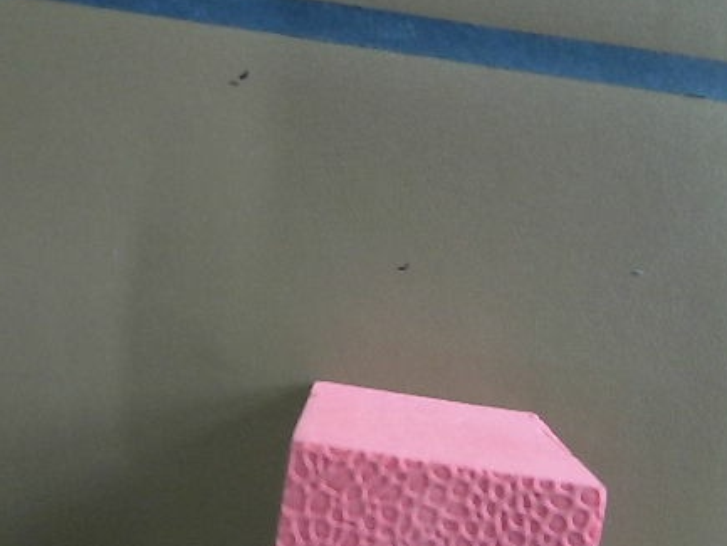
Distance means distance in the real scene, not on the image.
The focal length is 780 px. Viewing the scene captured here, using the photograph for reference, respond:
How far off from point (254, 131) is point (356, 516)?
0.346ft

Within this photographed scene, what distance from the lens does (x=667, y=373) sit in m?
0.205

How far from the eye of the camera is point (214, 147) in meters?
0.204

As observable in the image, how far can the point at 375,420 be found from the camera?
0.559ft

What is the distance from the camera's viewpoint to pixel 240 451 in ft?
0.679

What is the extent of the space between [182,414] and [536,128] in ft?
0.394

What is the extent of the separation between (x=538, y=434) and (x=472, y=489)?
4.5cm

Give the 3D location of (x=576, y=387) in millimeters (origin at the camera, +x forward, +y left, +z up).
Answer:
(205, -57, -30)

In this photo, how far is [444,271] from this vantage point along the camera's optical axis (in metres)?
0.205

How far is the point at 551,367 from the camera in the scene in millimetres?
205

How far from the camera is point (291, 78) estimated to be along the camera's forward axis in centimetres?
20.4

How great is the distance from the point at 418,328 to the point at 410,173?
1.60 inches

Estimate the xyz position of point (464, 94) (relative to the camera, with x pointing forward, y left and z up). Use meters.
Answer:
(0.203, -0.026, 0.046)

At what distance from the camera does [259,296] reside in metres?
0.206

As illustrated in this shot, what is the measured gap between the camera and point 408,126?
20.4 centimetres

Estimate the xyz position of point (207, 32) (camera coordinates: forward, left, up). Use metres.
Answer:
(0.204, 0.040, 0.062)

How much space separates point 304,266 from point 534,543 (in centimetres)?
9.4

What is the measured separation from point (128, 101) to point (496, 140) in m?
0.096
